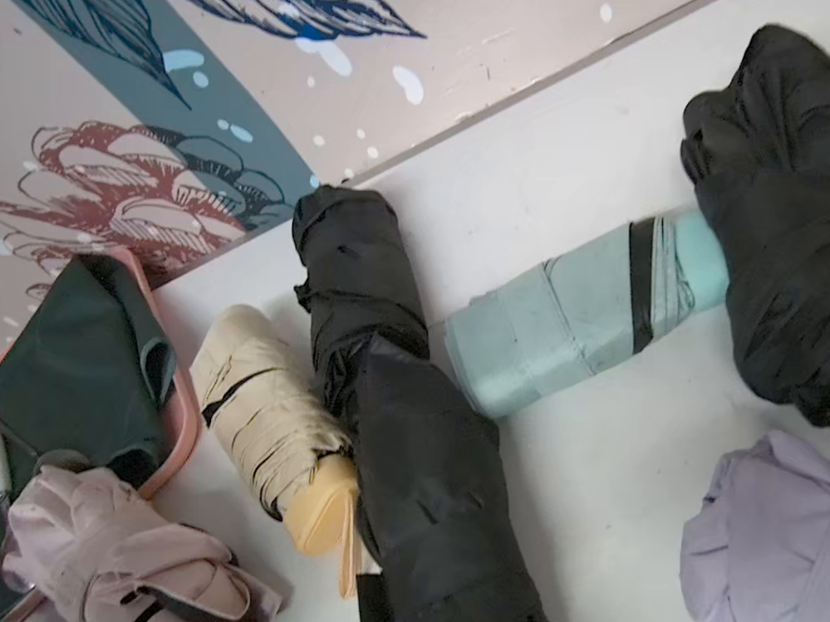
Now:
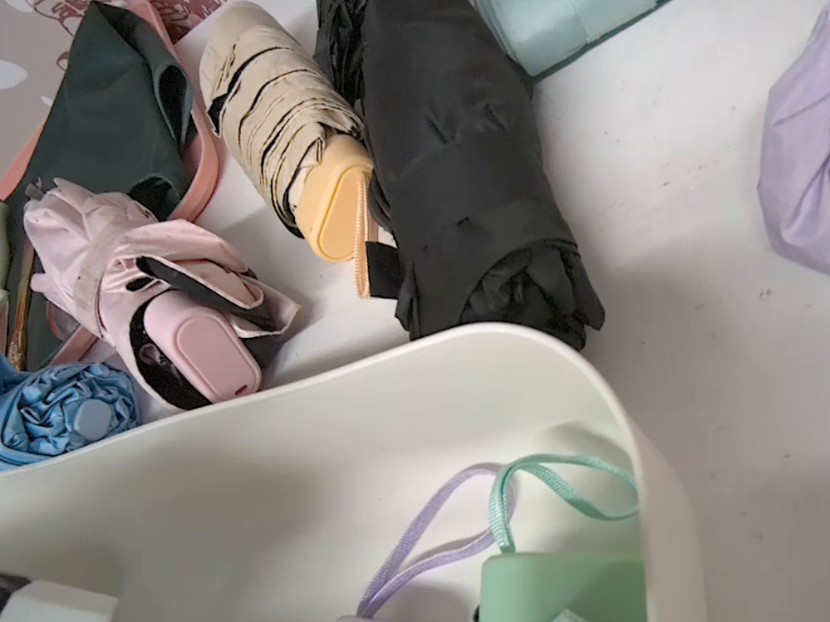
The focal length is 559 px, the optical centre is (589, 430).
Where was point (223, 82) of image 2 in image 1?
[219, 388]
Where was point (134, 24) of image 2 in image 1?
[114, 273]
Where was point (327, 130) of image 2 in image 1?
[319, 454]
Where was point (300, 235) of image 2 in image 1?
[282, 521]
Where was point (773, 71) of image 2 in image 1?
[687, 447]
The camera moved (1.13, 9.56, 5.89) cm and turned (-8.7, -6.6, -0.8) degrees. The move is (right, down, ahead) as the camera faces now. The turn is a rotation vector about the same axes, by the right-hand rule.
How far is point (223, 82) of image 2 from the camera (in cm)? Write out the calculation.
In image 1: (219, 388)
Lens distortion: small, but non-square pixels can throw off triangulation
Estimated depth ≈ 30.6 cm
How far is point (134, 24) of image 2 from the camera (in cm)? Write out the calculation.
In image 1: (114, 273)
Lens distortion: small, but non-square pixels can throw off triangulation
Estimated depth ≈ 46.2 cm
